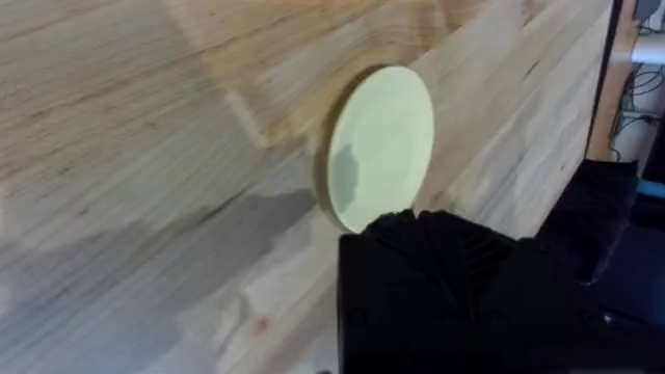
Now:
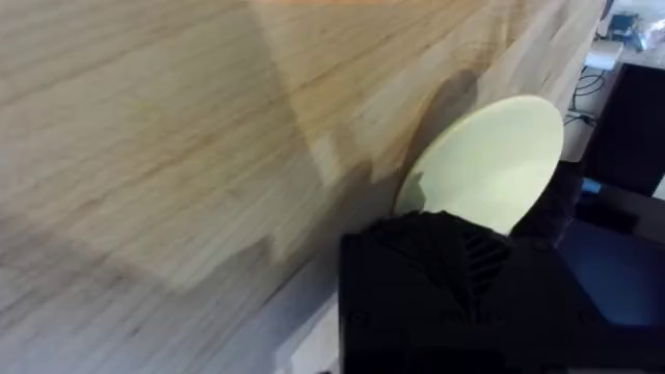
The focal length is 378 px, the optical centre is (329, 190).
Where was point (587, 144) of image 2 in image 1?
[652, 146]
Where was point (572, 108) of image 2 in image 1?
[629, 108]
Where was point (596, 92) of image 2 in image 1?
[657, 90]
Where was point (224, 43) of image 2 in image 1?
[125, 19]
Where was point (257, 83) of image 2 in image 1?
[157, 47]
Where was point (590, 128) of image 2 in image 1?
[653, 128]
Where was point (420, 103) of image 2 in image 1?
[339, 75]
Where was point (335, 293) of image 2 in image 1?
[279, 234]
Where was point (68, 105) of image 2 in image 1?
[20, 51]
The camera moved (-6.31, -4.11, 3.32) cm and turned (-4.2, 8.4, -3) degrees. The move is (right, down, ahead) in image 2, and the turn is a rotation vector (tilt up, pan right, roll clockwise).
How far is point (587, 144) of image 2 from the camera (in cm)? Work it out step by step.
Same point in image 1: (652, 146)
Lens distortion: small
Without the rotation = (652, 146) rotated by (4.2, -8.4, 3) degrees = (571, 138)
Disparity in x = 571 - 587 = -16 px
Pixels from centre = 571 - 329 = 242 px
Depth = (focal length * move right - pixels from centre * move ahead) / disparity = (378 * (-6.31) - 242 * 3.32) / (-16) = (-2385.18 - 803.44) / (-16) = -3188.62 / (-16) = 199.3 cm
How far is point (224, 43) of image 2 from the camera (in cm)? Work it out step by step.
Same point in image 1: (125, 19)
Lens distortion: small
Without the rotation = (125, 19) rotated by (4.2, -8.4, 3) degrees = (48, -49)
Disparity in x = 48 - 224 = -176 px
Pixels from centre = 48 - 329 = -281 px
Depth = (focal length * move right - pixels from centre * move ahead) / disparity = (378 * (-6.31) - (-281) * 3.32) / (-176) = (-2385.18 - (-932.92)) / (-176) = -1452.26 / (-176) = 8.3 cm
